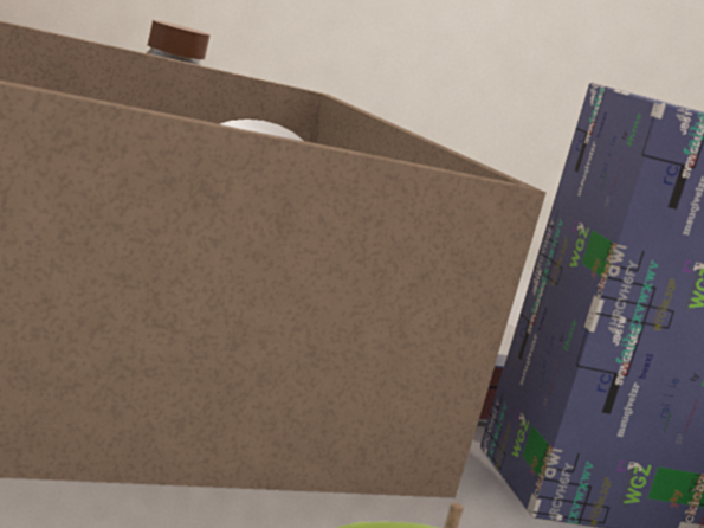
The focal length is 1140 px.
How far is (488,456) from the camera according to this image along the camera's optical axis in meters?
0.479

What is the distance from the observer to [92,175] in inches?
13.22

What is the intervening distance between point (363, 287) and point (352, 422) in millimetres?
50

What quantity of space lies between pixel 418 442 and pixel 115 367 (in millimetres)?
118

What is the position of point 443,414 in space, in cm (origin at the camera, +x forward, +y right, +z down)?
(41.6, 3.3, 5.5)

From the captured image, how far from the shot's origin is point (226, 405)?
1.240 ft

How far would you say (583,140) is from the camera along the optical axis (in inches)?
17.70

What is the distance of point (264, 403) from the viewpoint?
38.4 cm

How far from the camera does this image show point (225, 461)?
15.13 inches

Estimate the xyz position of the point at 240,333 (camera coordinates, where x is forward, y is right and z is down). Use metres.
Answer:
(0.372, -0.036, 0.023)

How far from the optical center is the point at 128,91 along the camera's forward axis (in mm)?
528

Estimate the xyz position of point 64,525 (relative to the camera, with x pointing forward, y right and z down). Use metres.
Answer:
(0.336, -0.084, 0.076)

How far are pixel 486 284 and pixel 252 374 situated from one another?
0.296 ft

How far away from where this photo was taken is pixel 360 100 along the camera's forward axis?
1.053 m

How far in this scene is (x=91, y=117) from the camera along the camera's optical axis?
33.1 cm
